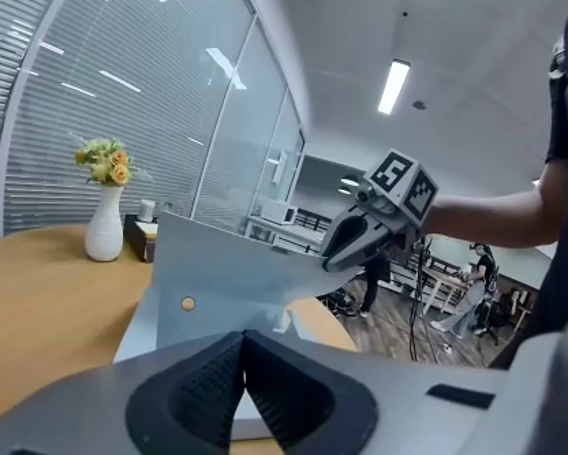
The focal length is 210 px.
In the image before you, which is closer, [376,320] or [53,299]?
[53,299]

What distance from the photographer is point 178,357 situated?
0.224 feet

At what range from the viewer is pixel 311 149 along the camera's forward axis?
420.0 centimetres

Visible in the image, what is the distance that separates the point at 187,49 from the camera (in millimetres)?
787

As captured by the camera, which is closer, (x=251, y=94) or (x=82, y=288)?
(x=82, y=288)

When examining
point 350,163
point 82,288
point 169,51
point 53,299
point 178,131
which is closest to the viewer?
point 53,299

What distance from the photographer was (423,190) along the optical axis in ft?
0.839

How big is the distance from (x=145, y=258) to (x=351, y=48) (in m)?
3.362

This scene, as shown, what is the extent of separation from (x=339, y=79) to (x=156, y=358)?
391.0cm

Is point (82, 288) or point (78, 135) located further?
point (78, 135)

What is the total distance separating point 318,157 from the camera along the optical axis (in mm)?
4195

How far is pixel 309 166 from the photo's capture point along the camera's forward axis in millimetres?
4746

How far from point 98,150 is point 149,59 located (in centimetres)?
65.1

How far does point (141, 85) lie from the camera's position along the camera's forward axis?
2.119 feet

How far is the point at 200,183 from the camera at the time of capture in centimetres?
131.5

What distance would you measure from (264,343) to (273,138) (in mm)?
2551

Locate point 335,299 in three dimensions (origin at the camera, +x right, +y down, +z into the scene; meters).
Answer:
(0.640, 0.876, 2.488)

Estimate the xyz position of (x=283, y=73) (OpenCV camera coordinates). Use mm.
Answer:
(59, -1683, 1967)

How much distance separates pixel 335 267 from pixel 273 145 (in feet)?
7.875

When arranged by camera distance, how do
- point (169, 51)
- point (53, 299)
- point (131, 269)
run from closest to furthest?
point (53, 299) < point (131, 269) < point (169, 51)

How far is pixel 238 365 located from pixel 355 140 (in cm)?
459.2

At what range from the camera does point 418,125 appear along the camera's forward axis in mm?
3583

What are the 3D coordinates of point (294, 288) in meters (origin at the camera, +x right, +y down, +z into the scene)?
(0.019, 0.105, 0.351)
